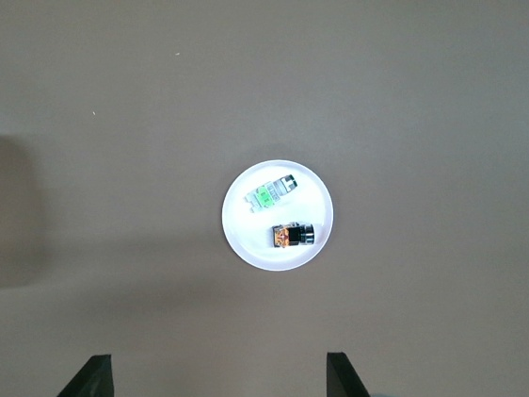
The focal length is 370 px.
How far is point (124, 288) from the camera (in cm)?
63.3
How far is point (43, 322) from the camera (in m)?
0.639
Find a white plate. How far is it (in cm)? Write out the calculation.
Pixel: (307, 205)
Edge pixels: (222, 215), (332, 215)
Size in the image = 332 - 222 = 110 px
True size: about 18.3 cm
Depth = focal length * true size / size in the image = 370 * 18.3 / 110 = 61.6 cm
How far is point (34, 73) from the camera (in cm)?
58.4
